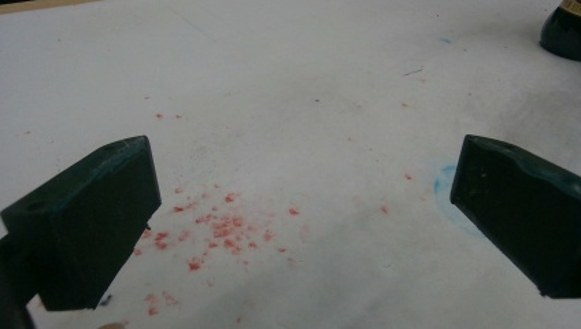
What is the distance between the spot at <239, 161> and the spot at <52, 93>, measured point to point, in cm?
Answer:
14.4 centimetres
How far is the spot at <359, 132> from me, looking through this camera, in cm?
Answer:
19.0 centimetres
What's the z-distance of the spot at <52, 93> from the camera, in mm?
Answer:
198 millimetres
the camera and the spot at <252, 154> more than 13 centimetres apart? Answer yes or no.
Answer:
Yes
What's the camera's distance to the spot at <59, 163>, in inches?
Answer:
6.1 inches
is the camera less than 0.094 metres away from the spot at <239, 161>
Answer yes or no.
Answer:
No
